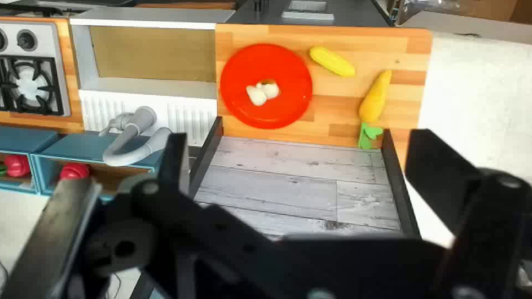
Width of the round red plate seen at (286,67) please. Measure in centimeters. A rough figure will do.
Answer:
18 cm
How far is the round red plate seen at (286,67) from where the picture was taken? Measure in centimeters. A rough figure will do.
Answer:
I'd estimate 76 cm.
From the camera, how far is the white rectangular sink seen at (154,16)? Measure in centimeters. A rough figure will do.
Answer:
Approximately 87 cm.
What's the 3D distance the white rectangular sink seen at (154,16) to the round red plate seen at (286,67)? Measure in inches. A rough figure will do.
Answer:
That's roughly 12 in.
